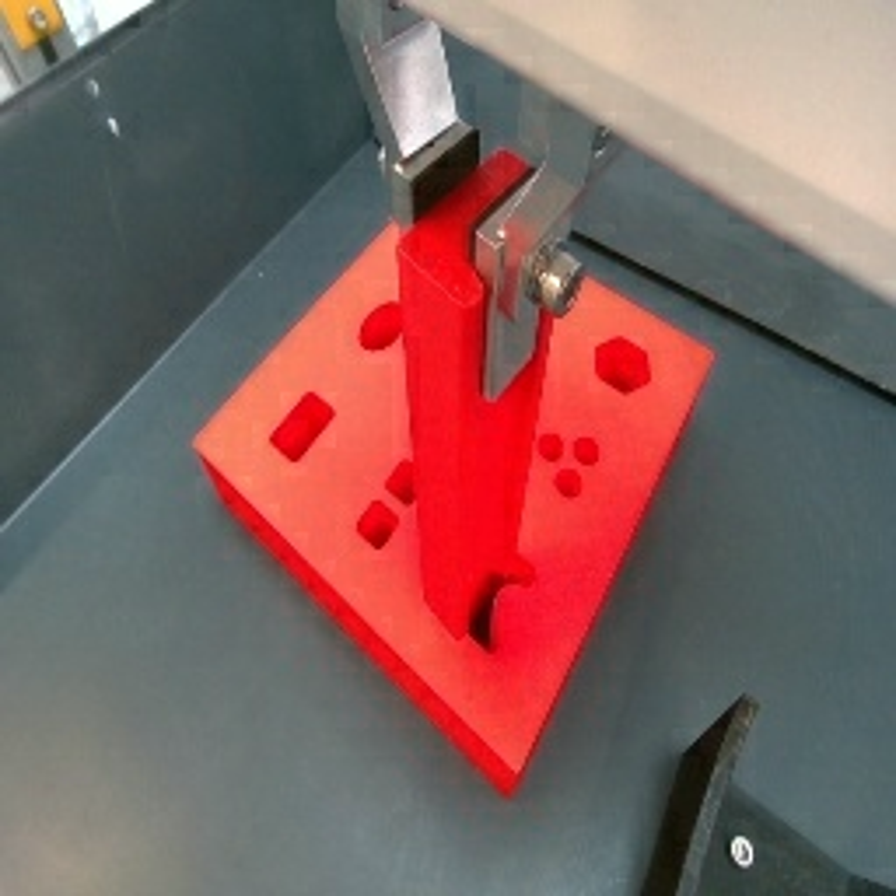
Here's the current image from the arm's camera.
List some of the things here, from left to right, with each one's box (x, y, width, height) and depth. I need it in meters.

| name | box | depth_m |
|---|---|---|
| red board with holes | [196, 228, 514, 566] | 0.311 |
| black plastic bracket | [644, 696, 252, 200] | 0.256 |

